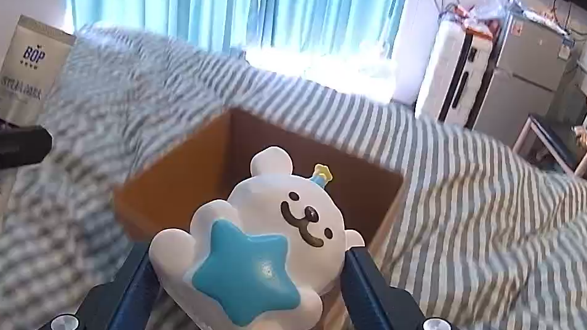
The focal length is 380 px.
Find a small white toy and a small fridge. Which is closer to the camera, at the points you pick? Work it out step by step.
Small white toy: pixel (250, 271), depth ≈ 9.0 cm
Small fridge: pixel (527, 68), depth ≈ 154.3 cm
Comparison: 9.0 < 154.3
Answer: small white toy
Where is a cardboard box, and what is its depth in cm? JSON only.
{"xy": [198, 171], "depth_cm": 43.2}
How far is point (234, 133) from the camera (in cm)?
46.1
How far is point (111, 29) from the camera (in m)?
0.891
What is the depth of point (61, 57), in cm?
16.5
